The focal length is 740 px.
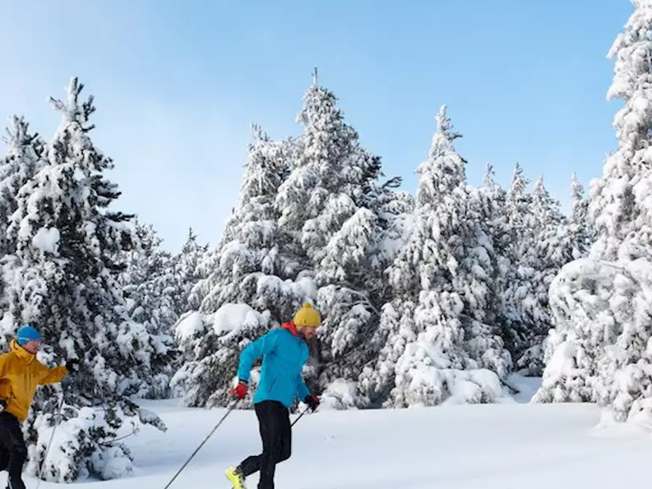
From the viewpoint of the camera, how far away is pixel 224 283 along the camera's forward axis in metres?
25.8

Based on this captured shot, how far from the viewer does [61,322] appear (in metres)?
11.7

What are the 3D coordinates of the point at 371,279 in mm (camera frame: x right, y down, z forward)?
(1640, 1291, 27023)

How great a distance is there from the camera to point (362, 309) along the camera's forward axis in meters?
25.5

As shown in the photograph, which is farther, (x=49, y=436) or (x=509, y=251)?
(x=509, y=251)

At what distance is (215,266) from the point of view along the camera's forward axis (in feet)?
87.0

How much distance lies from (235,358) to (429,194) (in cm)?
873

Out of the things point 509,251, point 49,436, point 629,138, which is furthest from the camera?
point 509,251

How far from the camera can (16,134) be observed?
12672mm

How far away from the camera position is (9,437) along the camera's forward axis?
7.66m

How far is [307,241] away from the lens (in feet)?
86.7

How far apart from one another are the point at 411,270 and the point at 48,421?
16.2m

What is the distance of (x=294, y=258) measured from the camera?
27.0 metres

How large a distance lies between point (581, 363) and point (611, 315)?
121 inches

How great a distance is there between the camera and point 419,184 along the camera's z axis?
25940 mm

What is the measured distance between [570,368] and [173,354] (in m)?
8.97

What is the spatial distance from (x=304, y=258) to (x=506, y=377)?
8613mm

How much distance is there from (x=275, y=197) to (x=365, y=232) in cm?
372

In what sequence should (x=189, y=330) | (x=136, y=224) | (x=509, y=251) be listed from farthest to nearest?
1. (x=509, y=251)
2. (x=189, y=330)
3. (x=136, y=224)

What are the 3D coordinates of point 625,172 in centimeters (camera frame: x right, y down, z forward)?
(634, -150, 1609)

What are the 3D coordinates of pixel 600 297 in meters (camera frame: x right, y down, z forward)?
(4.95, 0.96, 13.52)

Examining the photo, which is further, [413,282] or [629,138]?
[413,282]

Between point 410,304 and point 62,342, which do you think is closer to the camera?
point 62,342
